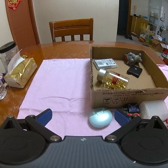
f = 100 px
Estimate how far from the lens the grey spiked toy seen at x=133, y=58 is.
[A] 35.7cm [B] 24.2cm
A
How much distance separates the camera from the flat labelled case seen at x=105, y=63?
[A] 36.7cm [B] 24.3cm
A
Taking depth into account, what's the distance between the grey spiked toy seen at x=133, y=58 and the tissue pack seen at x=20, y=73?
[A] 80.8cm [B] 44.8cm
B
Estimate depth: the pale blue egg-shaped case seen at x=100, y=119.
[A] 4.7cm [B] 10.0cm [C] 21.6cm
C
